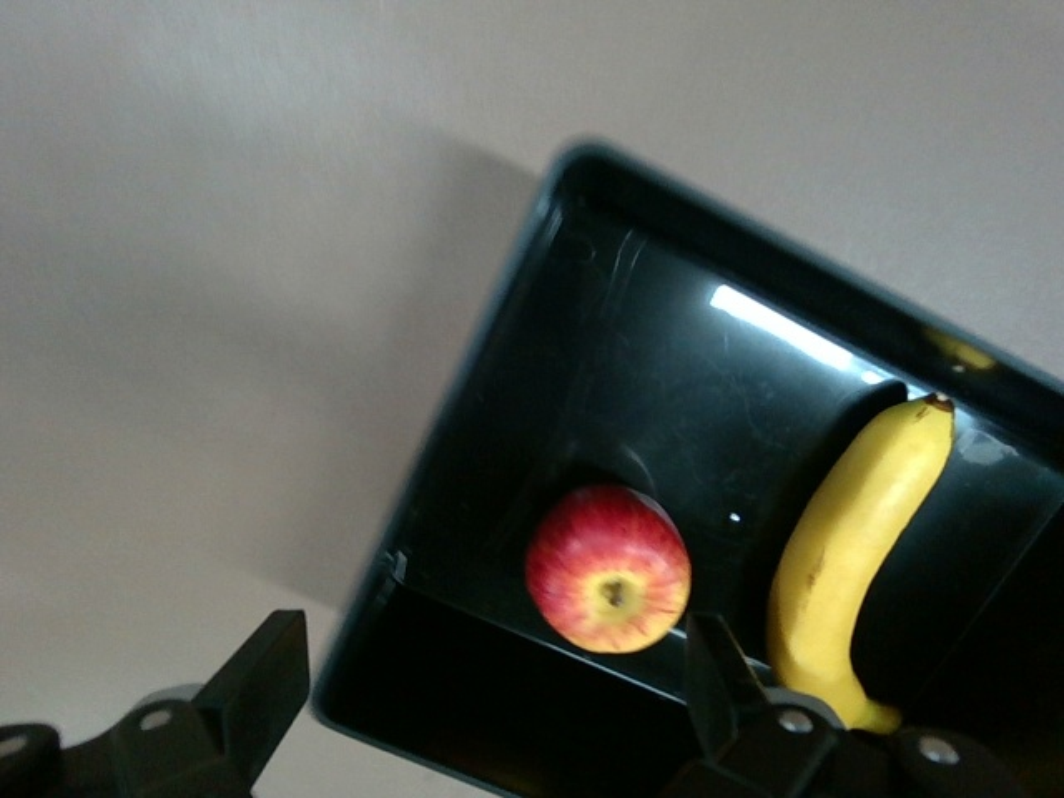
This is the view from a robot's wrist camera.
Operator: If the apple and the banana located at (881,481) were both pushed rightward across the camera's view, which of the apple or the banana would be in the lead?
a. the apple
b. the banana
Robot: b
Operator: If you nudge a selection box from the banana to the apple on this image using arrow keys, do you press left or right?
a. left
b. right
Robot: a
